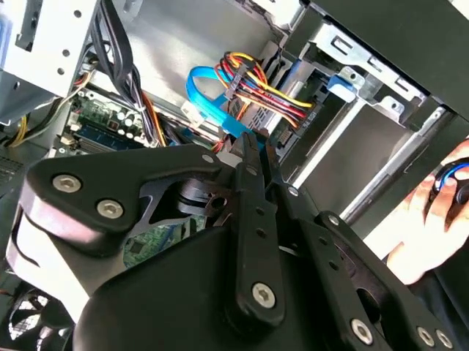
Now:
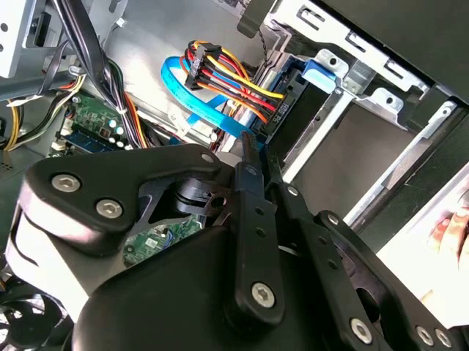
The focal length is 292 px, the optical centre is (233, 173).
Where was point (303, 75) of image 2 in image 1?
[329, 88]
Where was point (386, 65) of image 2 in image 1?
[396, 81]
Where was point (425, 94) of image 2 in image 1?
[423, 102]
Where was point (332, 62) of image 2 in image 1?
[352, 76]
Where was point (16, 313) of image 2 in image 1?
[40, 299]
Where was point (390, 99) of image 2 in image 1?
[394, 104]
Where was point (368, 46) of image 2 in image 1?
[384, 67]
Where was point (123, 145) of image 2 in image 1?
[132, 136]
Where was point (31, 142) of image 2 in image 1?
[35, 137]
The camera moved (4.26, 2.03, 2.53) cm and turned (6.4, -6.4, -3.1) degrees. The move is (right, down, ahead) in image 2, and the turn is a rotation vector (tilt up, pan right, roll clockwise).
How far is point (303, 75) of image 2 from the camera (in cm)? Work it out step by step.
In image 1: (329, 88)
Lens distortion: small
With the camera's turn undone = (329, 88) rotated by (-6.4, 6.4, 3.1) degrees = (367, 126)
Parallax in x = 367 − 303 = 64 px
Pixels from centre = 367 − 233 = 134 px
Depth = (focal length × move right − pixels from centre × move ahead) ÷ parallax = (292 × 4.26 − 134 × 2.53) ÷ 64 = (1243.92 − 339.02) ÷ 64 = 904.9 ÷ 64 = 14.1 cm
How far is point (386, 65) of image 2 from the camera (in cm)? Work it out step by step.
In image 1: (396, 81)
Lens distortion: small
With the camera's turn undone = (396, 81) rotated by (-6.4, 6.4, 3.1) degrees = (441, 121)
Parallax in y = 121 − 65 = 56 px
Pixels from centre = 121 − 173 = -52 px
Depth = (focal length × move down − pixels from centre × move ahead) ÷ parallax = (292 × 2.03 − (-52) × 2.53) ÷ 56 = (592.76 − (-131.56)) ÷ 56 = 724.32 ÷ 56 = 12.9 cm
